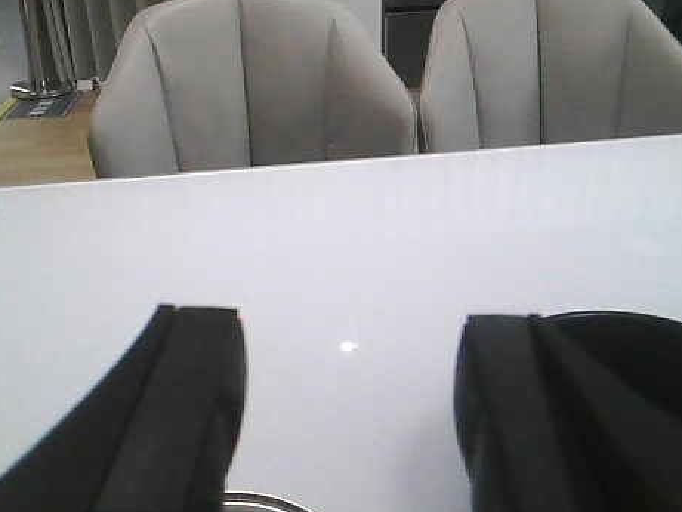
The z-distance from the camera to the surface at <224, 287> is 65.6 cm.
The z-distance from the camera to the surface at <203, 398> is 9.1 cm.
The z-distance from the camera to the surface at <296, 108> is 115.2 cm.
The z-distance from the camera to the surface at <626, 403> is 8.7 cm.
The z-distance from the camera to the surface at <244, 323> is 60.6 cm.
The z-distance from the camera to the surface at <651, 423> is 8.4 cm.
